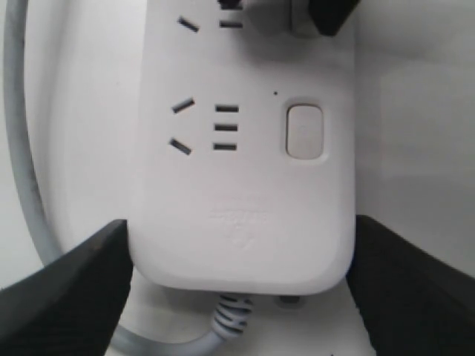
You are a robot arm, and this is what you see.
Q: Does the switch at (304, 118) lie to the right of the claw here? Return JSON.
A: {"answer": true}
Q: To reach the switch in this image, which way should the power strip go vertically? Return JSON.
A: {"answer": "up"}
